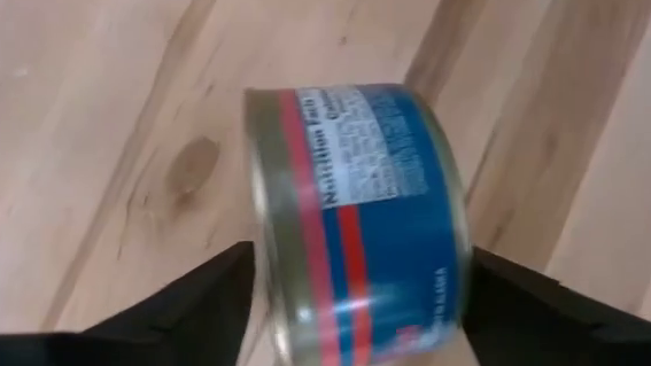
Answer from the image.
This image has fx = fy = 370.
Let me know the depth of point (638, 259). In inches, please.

6.3

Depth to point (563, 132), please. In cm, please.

16.2

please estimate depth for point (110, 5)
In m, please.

0.160

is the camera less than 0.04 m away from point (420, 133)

Nope

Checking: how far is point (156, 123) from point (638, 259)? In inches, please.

8.4

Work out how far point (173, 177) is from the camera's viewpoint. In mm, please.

155

